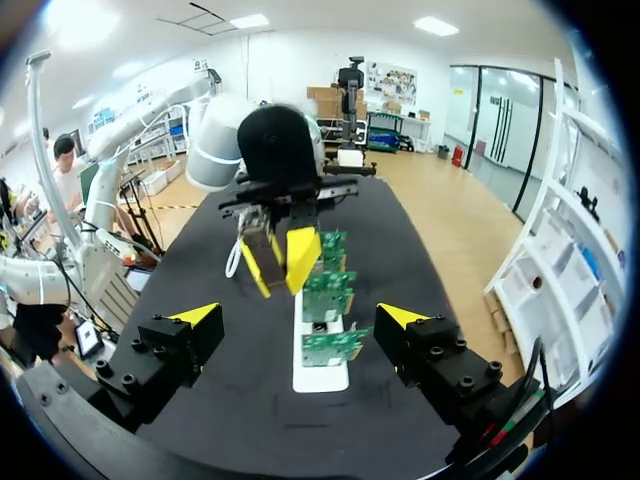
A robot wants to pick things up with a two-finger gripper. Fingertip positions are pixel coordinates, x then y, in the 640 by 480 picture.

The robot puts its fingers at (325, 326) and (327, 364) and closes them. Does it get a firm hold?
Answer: Yes

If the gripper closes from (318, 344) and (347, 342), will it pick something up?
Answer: No

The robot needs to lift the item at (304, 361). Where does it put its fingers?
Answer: [[293, 344], [370, 341]]

